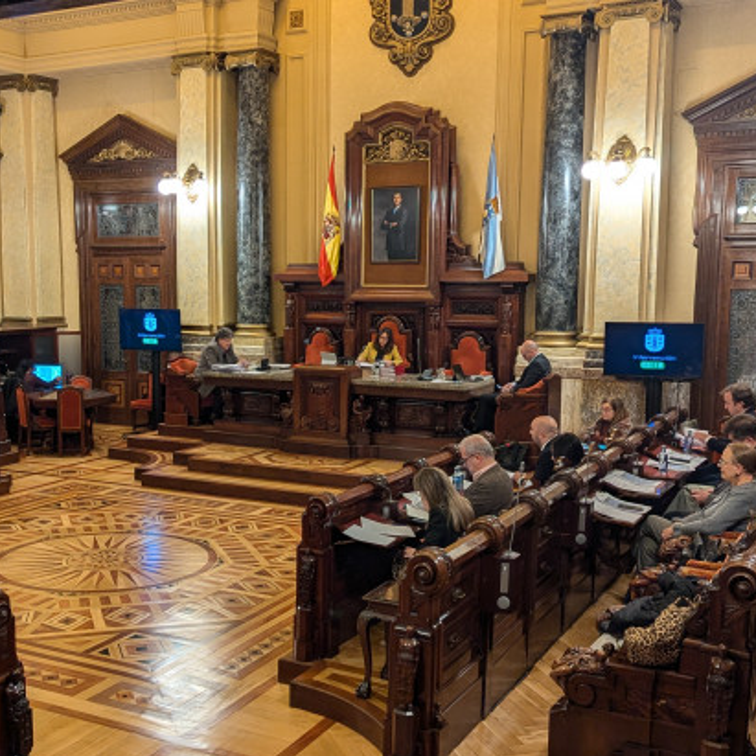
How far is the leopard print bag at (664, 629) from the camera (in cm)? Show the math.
Endpoints: (620, 657), (698, 597)
Real size ≈ 35.5 cm
Apparent size = √((698 − 620)² + (657 − 597)²) = 98 px
Focal length ≈ 1080 px
Depth = focal length × real size / apparent size = 1080 × 35.5 / 98 = 391.2 cm
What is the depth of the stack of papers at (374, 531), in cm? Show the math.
Endpoints: (348, 524), (414, 537)
Real size ≈ 36.7 cm
Apparent size = √((414 − 348)² + (537 − 524)²) = 67 px
Depth = focal length × real size / apparent size = 1080 × 36.7 / 67 = 591.6 cm
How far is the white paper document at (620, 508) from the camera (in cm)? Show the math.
Endpoints: (591, 500), (645, 517)
Real size ≈ 35.1 cm
Apparent size = √((645 − 591)² + (517 − 500)²) = 57 px
Depth = focal length × real size / apparent size = 1080 × 35.1 / 57 = 665.1 cm
